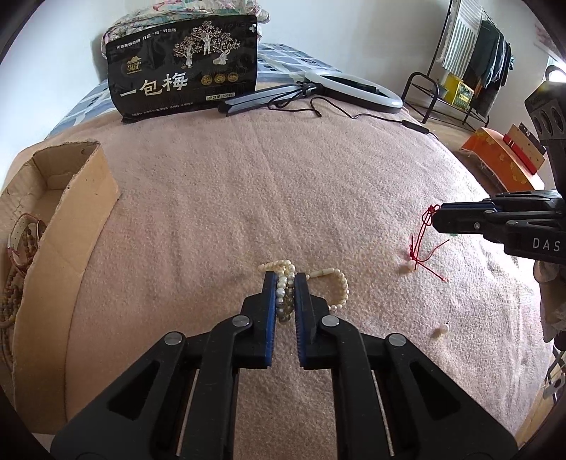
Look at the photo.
Question: Say the depth of the spot at x=356, y=55. Answer in mm. A rough figure will do. Digits only.
Answer: 1290

Question: depth of the black snack bag at x=184, y=85 relative to the pink blanket at x=248, y=198, how much more
Answer in mm. A rough figure will do. Digits only.
Answer: 61

Question: Depth estimate for the spot at x=210, y=353, please. Answer in mm. A rough figure will do. Digits only.
Answer: 60

Question: The spot at x=300, y=57 farther than the spot at x=385, y=252 by (mm)? A rough figure will do. Digits only.
Answer: 607

Question: What distance is the spot at x=327, y=391 from the camera at (mm)? A rough figure will do. Digits only.
Answer: 104

Question: Camera-to-spot at x=239, y=218 range (mm)? A rough figure will do. Digits only.
Answer: 176

Question: Are the camera and the spot at x=203, y=120 separated by more than 400 mm?
Answer: No.

Question: Measure the black snack bag at x=184, y=85 to the pink blanket at x=248, y=198, straight line. Answer in mm. A rough figure will do. Digits only.
Answer: 224

